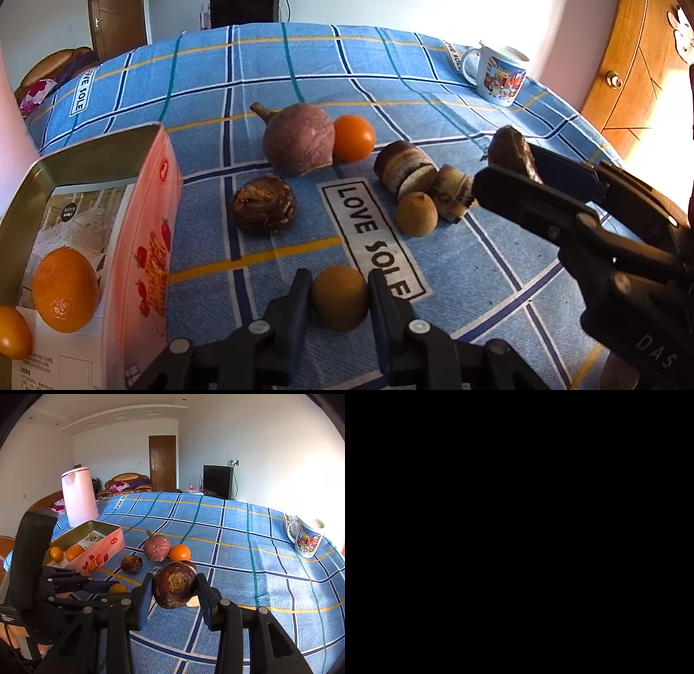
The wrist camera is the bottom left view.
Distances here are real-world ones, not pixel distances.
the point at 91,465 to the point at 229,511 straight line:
4.6 m
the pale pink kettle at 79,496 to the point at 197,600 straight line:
0.5 m
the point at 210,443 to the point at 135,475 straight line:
2.4 m
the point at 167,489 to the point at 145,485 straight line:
1.3 m
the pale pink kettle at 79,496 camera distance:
0.4 m
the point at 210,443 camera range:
1.8 m
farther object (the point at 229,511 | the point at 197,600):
The point at 229,511
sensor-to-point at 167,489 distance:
4.3 m
